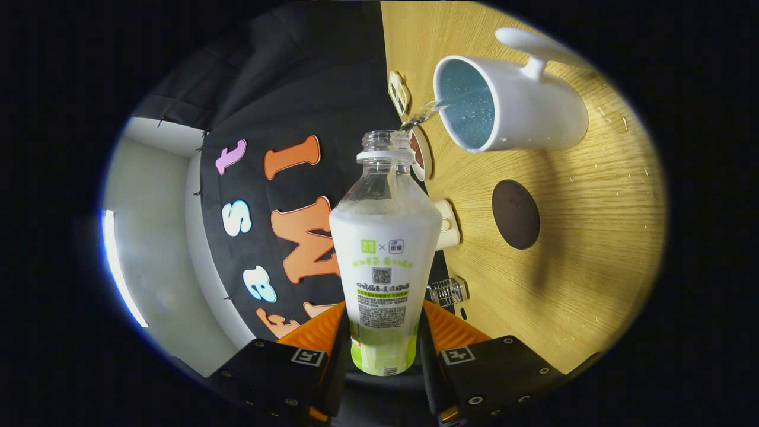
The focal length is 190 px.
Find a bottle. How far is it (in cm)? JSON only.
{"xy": [386, 218], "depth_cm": 8.0}
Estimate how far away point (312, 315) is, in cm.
75.6
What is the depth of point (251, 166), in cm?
76.0
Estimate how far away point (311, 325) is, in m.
0.099
